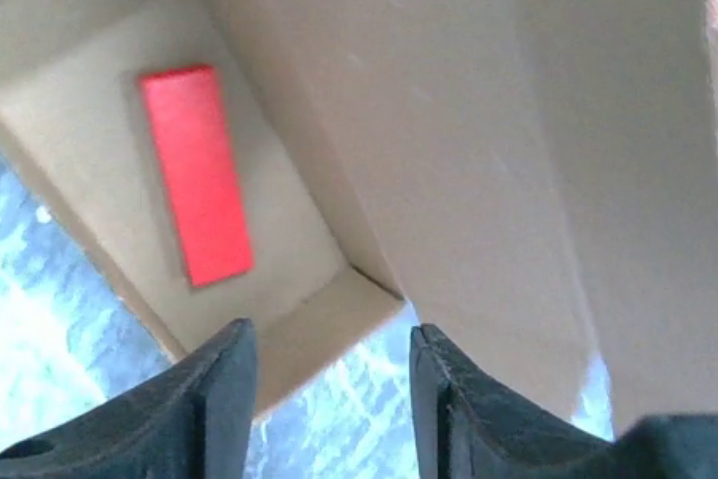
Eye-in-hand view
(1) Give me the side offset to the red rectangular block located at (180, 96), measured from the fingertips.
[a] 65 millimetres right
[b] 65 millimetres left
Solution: b
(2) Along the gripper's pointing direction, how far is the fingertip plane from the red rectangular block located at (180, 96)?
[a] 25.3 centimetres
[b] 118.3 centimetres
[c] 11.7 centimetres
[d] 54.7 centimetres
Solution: c
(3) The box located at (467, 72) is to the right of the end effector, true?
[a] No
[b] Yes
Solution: b
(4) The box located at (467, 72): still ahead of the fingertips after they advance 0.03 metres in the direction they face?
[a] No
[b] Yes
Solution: b
